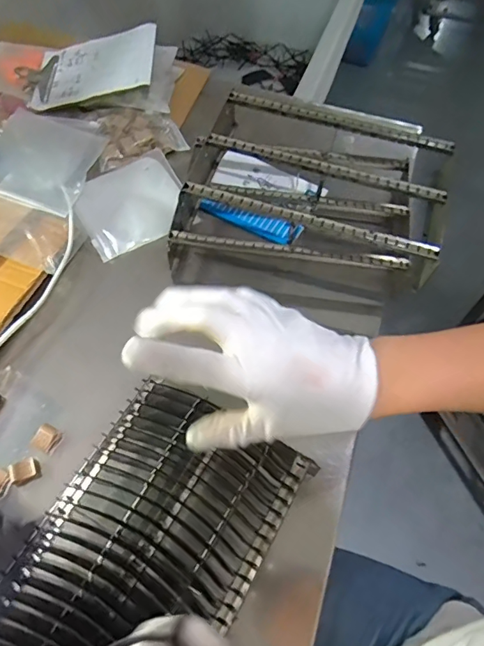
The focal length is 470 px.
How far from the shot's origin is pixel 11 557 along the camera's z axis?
1.521ft

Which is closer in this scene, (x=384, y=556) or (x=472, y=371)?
(x=472, y=371)

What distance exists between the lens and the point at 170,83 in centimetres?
80.7

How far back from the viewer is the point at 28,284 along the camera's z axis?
60.4cm

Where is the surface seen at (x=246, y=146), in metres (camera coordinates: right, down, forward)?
(0.006, -0.223, 0.593)

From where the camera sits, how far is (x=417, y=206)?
2.008 feet

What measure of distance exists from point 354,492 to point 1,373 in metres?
0.984

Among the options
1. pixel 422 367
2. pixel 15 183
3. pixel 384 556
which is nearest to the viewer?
pixel 422 367

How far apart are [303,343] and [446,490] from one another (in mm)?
1192

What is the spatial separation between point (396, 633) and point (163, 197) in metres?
0.617

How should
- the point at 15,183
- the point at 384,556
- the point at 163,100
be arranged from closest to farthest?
the point at 15,183
the point at 163,100
the point at 384,556

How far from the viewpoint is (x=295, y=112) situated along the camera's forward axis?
62.7cm

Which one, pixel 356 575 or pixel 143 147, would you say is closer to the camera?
pixel 356 575

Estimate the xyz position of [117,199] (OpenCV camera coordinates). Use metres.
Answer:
(-0.187, -0.185, 0.702)

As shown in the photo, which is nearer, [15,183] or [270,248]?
[270,248]

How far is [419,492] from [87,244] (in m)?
1.099

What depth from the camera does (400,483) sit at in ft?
4.176

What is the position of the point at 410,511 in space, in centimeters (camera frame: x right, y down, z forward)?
(45.4, 50.7, 126.1)

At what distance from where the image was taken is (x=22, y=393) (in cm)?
56.1

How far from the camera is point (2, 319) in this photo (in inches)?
22.75

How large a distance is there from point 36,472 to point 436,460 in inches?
44.35

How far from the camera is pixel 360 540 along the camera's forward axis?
120.0 cm

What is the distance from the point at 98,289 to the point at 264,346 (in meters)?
0.396
